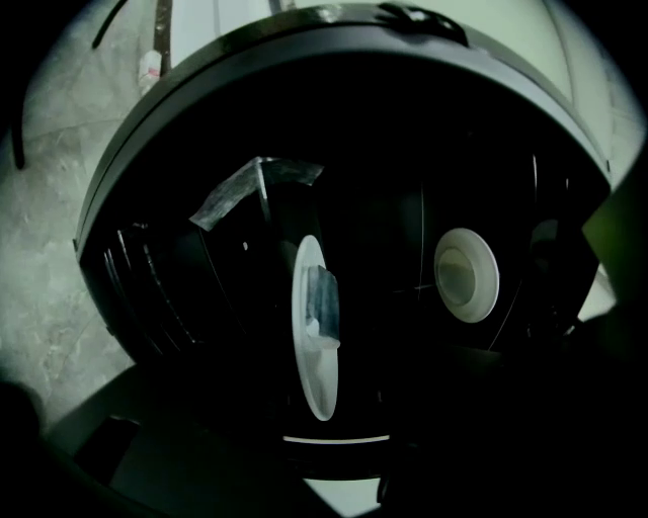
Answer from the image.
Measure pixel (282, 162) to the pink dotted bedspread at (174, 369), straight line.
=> This photo doesn't show any pink dotted bedspread.
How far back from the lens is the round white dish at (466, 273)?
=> It's roughly 17.2cm from the lens.
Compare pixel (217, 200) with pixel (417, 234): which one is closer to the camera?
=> Pretty sure it's pixel (217, 200).
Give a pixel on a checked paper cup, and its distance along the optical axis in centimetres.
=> I can't spot any checked paper cup.
